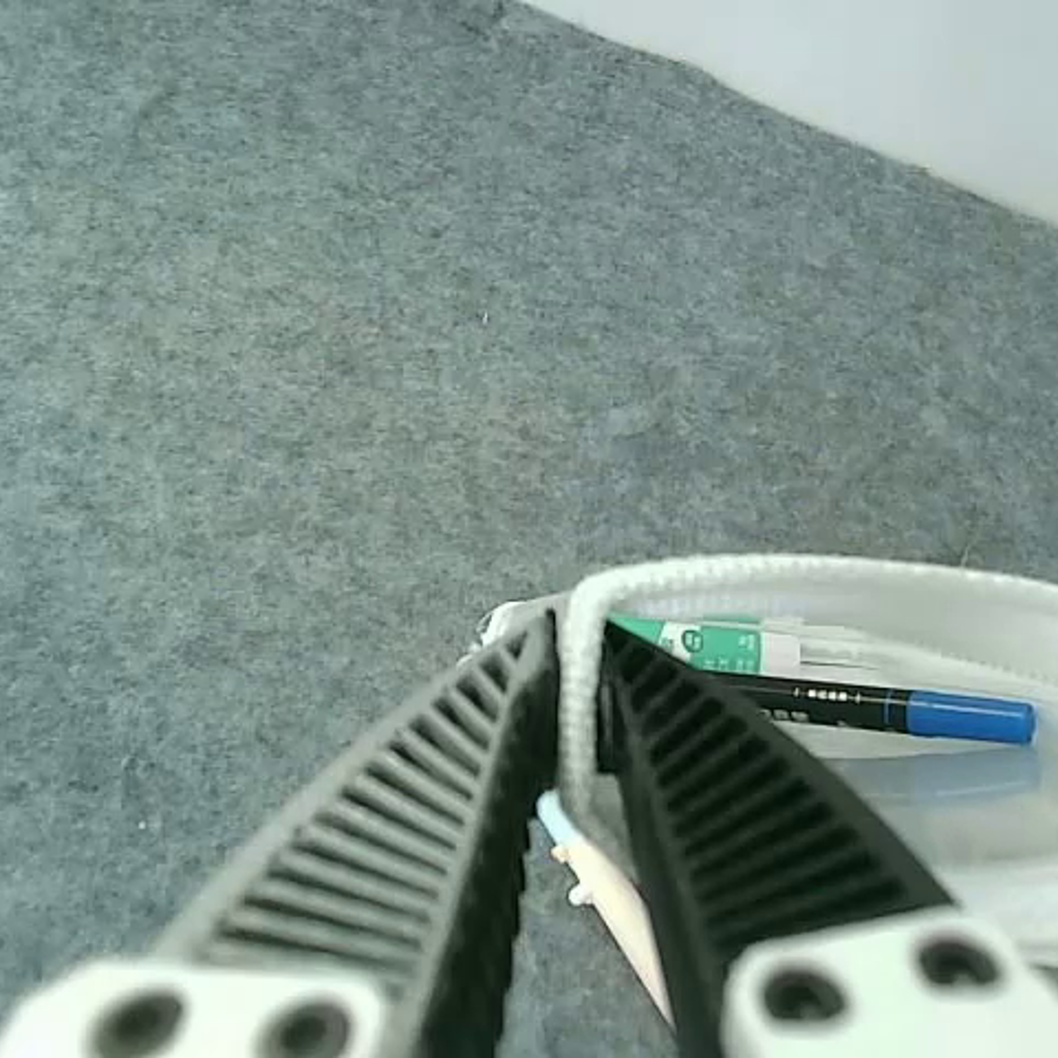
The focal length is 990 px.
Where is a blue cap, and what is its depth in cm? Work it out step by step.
Location: (968, 721)
Endpoints: (906, 711), (1033, 722)
Size in the image = √((1033 - 906)² + (722 - 711)²) = 127 px
Physical size ≈ 2.2 cm
Depth = focal length × physical size / size in the image = 990 × 2.2 / 127 = 17.1 cm
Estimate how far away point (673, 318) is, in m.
0.393
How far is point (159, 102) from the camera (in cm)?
39.3
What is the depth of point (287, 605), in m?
0.316
